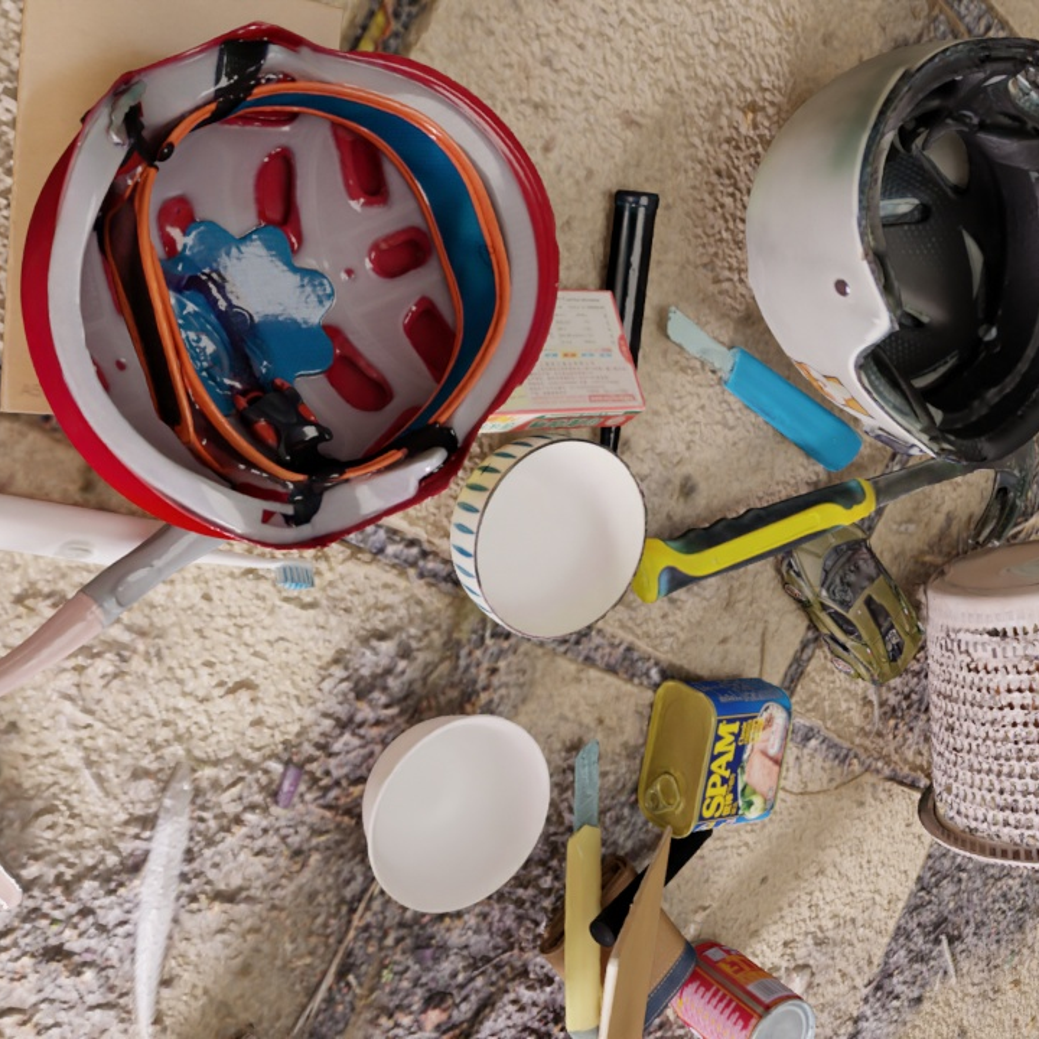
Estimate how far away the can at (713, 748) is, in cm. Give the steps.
Edge pixels: (713, 680), (713, 828)
Real size across the view ≈ 10.1 cm
Apparent size = 828 − 680 = 148 px
Focal length ≈ 1320 px
Distance = focal length × real size ÷ apparent size = 1320 × 10.1 ÷ 148 = 90.1 cm
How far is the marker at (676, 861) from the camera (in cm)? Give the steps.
Edge pixels: (704, 829), (599, 945)
Real size across the view ≈ 10.5 cm
Apparent size = √((704 − 599)² + (945 − 829)²) = 156 px
Distance = focal length × real size ÷ apparent size = 1320 × 10.5 ÷ 156 = 88.8 cm
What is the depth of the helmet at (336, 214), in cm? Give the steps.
Edge pixels: (18, 285), (557, 285)
Real size across the view ≈ 24.1 cm
Apparent size = 557 − 18 = 539 px
Distance = focal length × real size ÷ apparent size = 1320 × 24.1 ÷ 539 = 59.0 cm
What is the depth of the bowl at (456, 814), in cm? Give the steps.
Edge pixels: (455, 715), (455, 911)
Real size across the view ≈ 11.4 cm
Apparent size = 911 − 715 = 196 px
Distance = focal length × real size ÷ apparent size = 1320 × 11.4 ÷ 196 = 76.8 cm
